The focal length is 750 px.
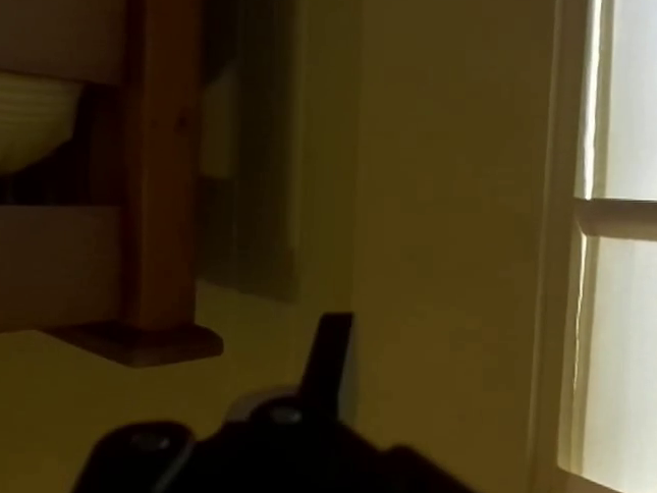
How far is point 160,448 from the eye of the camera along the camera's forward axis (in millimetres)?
109

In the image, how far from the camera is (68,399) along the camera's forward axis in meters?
0.676

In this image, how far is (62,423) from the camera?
0.684m

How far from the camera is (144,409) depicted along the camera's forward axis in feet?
1.941

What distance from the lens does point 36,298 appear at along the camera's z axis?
0.456 metres
